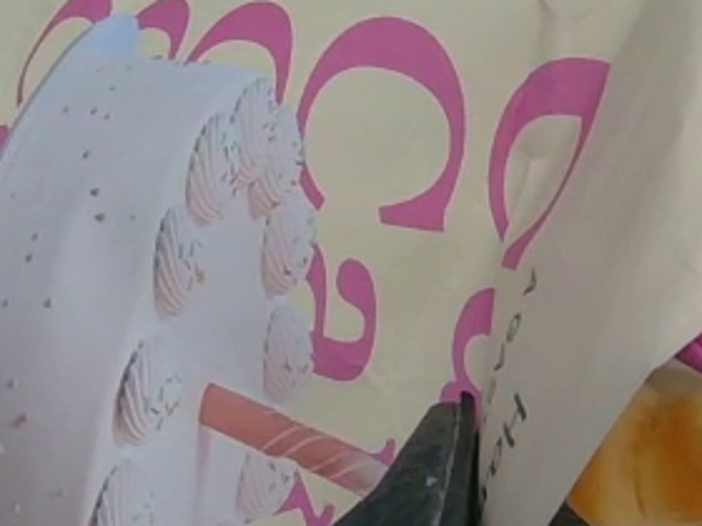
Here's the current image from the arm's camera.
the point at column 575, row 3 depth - 14.0cm
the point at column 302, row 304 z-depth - 15.8cm
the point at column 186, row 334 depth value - 16.1cm
